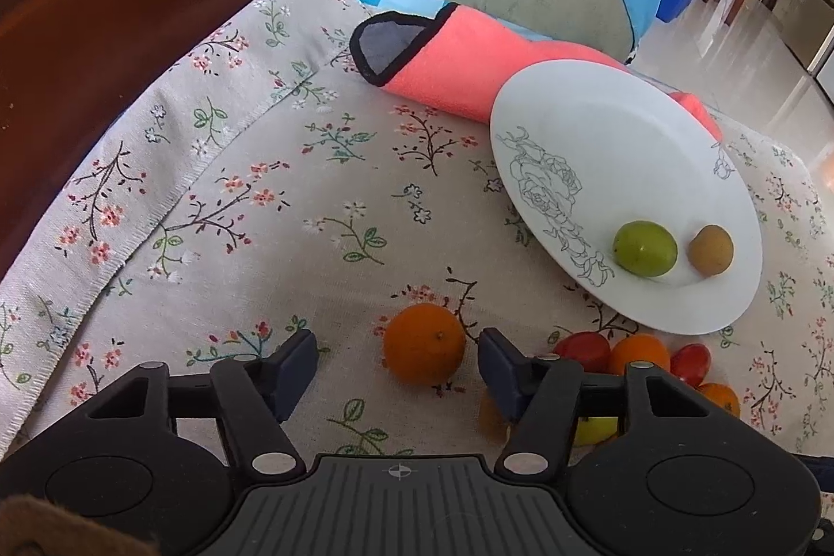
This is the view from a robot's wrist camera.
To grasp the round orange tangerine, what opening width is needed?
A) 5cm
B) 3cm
B
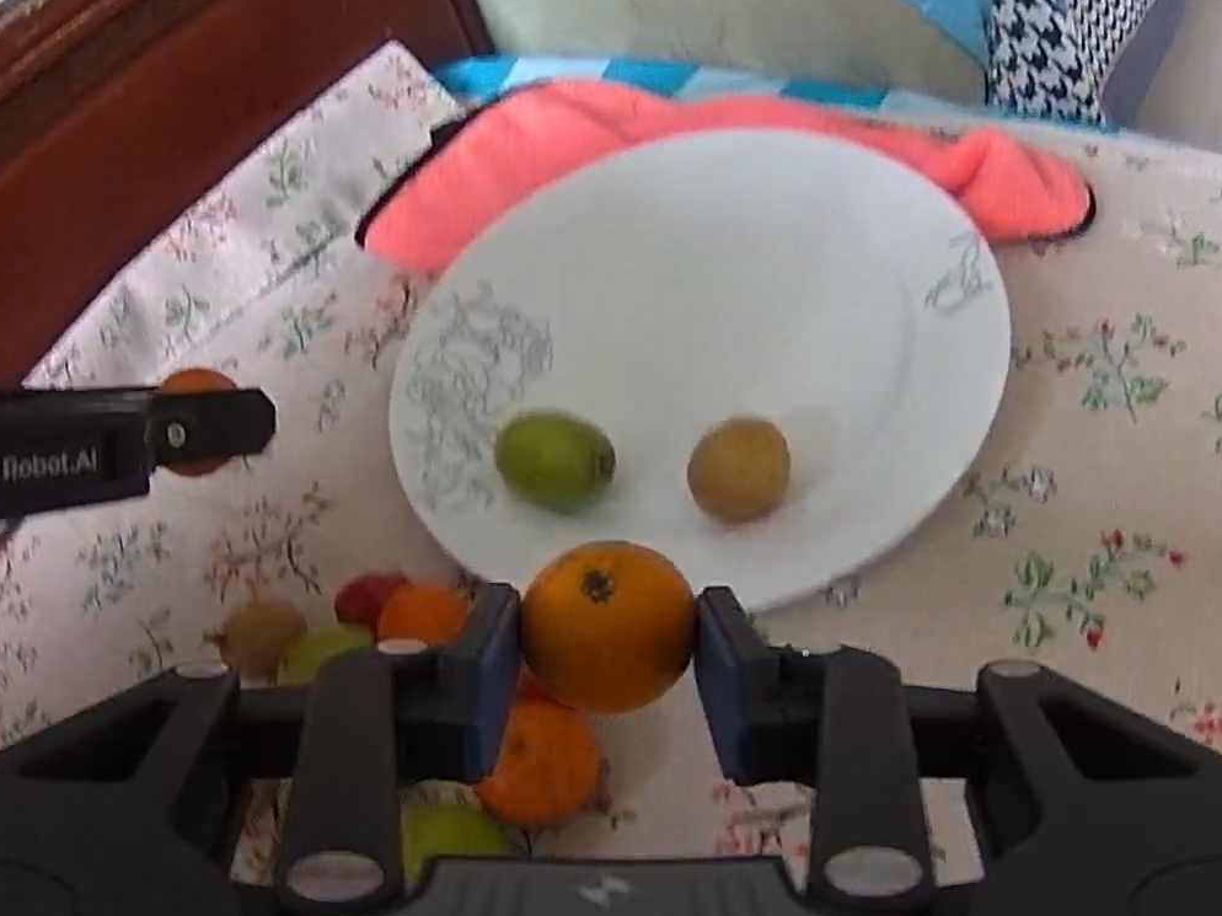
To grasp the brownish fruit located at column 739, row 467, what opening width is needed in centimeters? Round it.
3cm
